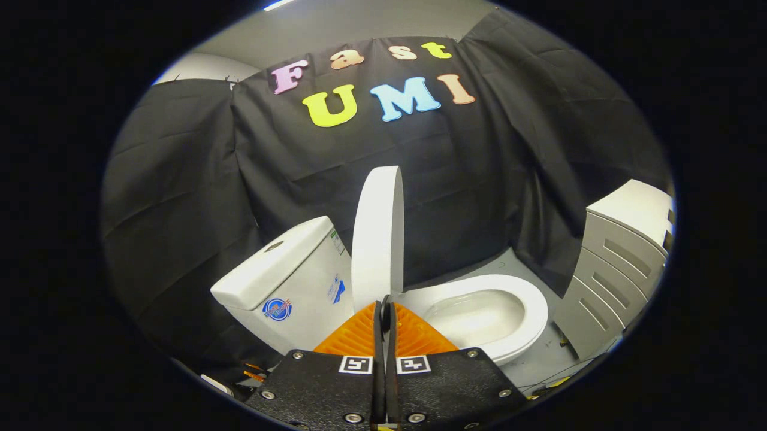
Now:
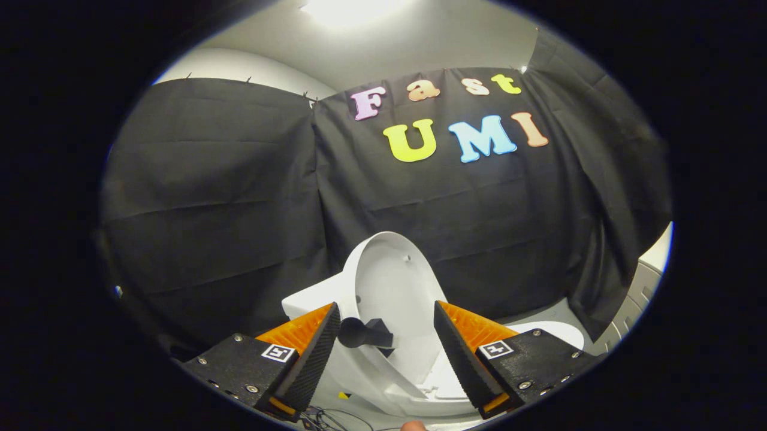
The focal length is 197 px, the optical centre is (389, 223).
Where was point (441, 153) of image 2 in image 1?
[362, 115]
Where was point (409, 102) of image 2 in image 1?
[331, 71]
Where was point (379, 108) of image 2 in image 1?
[299, 79]
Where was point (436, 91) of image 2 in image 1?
[360, 58]
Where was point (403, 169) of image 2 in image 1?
[323, 134]
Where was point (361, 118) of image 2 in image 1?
[280, 91]
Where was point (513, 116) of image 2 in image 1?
[439, 77]
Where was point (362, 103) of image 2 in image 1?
[282, 77]
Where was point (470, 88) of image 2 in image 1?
[397, 54]
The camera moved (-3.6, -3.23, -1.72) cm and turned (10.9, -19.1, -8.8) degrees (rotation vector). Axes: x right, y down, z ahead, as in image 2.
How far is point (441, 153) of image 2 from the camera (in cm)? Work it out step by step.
Match in image 1: (362, 115)
Lens distortion: too large to triangulate
Depth ≈ 111.0 cm
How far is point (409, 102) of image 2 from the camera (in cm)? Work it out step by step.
Match in image 1: (331, 71)
Lens distortion: too large to triangulate
Depth ≈ 118.0 cm
